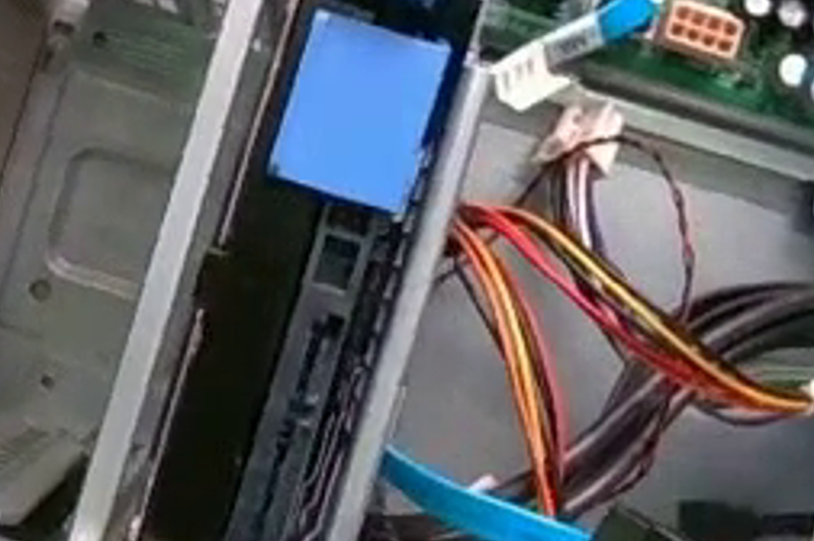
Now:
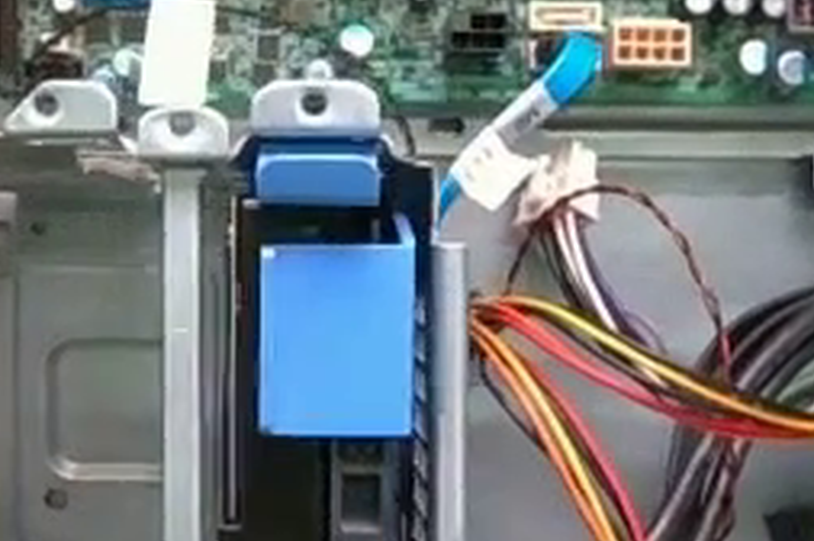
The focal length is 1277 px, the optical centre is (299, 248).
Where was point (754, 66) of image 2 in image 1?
[790, 78]
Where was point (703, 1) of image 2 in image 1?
[761, 5]
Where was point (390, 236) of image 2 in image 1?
[431, 40]
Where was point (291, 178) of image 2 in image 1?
out of view
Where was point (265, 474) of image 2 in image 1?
[260, 215]
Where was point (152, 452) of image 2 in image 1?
[140, 274]
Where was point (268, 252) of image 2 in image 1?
[322, 16]
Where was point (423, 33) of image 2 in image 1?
out of view
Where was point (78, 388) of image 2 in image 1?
[90, 194]
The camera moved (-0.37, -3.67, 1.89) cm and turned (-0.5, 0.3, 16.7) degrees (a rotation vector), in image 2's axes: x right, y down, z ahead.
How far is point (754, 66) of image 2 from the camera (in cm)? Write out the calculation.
Same point in image 1: (790, 78)
Lens distortion: small
Without the rotation = (790, 78) rotated by (0.5, -0.3, -16.7) degrees = (712, -66)
Parallax in y = -66 - 66 = -132 px
Pixels from centre = -66 - 248 = -314 px
Depth = (focal length * move down - pixels from centre * move ahead) / parallax = (1277 * (-3.67) - (-314) * 1.89) / (-132) = (-4686.59 - (-593.46)) / (-132) = -4093.13 / (-132) = 31.0 cm
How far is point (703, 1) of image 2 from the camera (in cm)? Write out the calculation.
Same point in image 1: (761, 5)
Lens distortion: small
Without the rotation = (761, 5) rotated by (0.5, -0.3, -16.7) degrees = (664, -128)
Parallax in y = -128 - 1 = -129 px
Pixels from centre = -128 - 248 = -376 px
Depth = (focal length * move down - pixels from centre * move ahead) / parallax = (1277 * (-3.67) - (-376) * 1.89) / (-129) = (-4686.59 - (-710.64)) / (-129) = -3975.95 / (-129) = 30.8 cm
